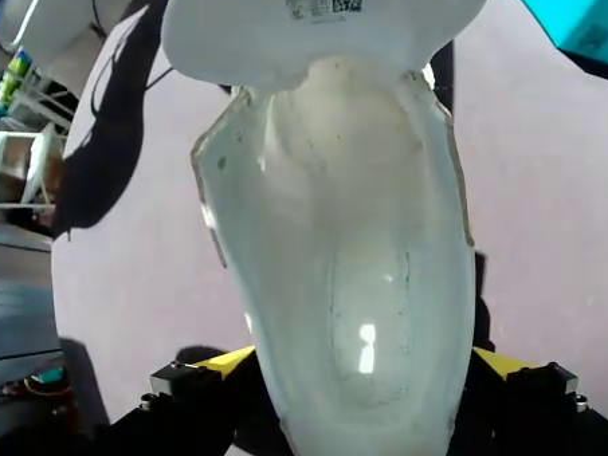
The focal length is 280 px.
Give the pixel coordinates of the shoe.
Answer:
[348, 255]

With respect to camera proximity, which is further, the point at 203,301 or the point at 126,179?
the point at 126,179

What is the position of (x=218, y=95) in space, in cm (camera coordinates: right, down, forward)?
(-8.3, -11.9, 23.0)

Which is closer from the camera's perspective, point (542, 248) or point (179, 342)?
point (542, 248)

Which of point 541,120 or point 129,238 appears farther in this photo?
point 129,238

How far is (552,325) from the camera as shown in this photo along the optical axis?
0.443ft

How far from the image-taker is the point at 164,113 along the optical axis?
0.799ft

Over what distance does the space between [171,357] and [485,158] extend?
11.29 inches

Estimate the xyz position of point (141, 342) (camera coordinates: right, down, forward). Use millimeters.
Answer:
(-150, 94, 206)

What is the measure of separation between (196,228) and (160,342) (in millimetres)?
100

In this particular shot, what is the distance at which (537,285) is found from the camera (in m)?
0.14

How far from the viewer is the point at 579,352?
0.12m

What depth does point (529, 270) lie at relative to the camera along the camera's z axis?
0.15 metres

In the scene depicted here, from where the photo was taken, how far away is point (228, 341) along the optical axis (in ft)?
0.61

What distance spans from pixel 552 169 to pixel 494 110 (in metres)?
0.07

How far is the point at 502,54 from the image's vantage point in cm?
17.9

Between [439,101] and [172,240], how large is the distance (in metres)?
0.23

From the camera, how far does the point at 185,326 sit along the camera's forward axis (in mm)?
197
